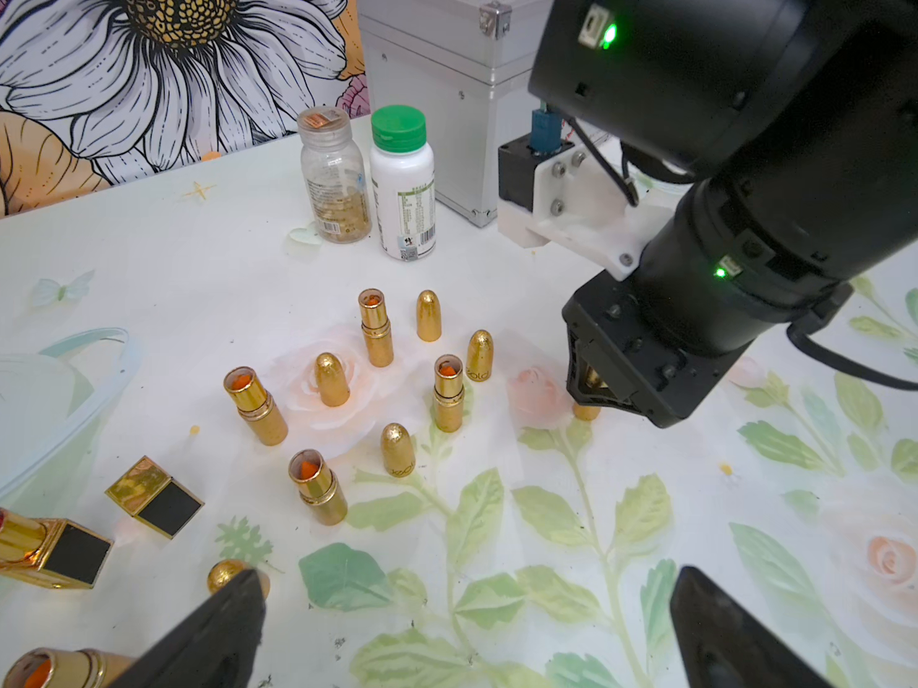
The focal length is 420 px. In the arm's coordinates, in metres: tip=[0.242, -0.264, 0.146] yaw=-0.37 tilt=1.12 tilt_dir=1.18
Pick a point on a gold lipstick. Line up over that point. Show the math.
Gold lipstick: at (50, 552)
Spot straight below the gripper: (462, 649)
Offset right in the picture ~ -0.196 m
Offset up in the picture ~ 0.032 m
Picture right, in the arm's axes = (cos(yaw), sin(yaw)) = (cos(-0.37), sin(-0.37)) = (0.932, -0.362)
Picture up, in the arm's axes = (-sin(yaw), cos(yaw)) = (0.362, 0.932)
Move = offset right * picture right + offset up * picture up = -0.196 * (0.932, -0.362) + 0.032 * (0.362, 0.932) = (-0.171, 0.101) m
New position = tip + move = (0.242, -0.264) + (-0.171, 0.101) = (0.071, -0.163) m
Length of the move = sqrt((-0.171)**2 + 0.101**2) = 0.199 m
Lined up before moving (within 0.02 m)? 0.199 >= 0.02, so no
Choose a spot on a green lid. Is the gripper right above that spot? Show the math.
Green lid: at (396, 122)
Spot straight below the gripper: (462, 649)
Offset right in the picture ~ -0.054 m
Offset up in the picture ~ 0.295 m
Picture right, in the arm's axes = (cos(yaw), sin(yaw)) = (cos(-0.37), sin(-0.37)) = (0.932, -0.362)
Picture up, in the arm's axes = (-sin(yaw), cos(yaw)) = (0.362, 0.932)
Move = offset right * picture right + offset up * picture up = -0.054 * (0.932, -0.362) + 0.295 * (0.362, 0.932) = (0.056, 0.294) m
New position = tip + move = (0.242, -0.264) + (0.056, 0.294) = (0.298, 0.030) m
Length of the move = sqrt(0.056**2 + 0.294**2) = 0.299 m
Lined up (within 0.02 m)? 0.299 >= 0.02, so no
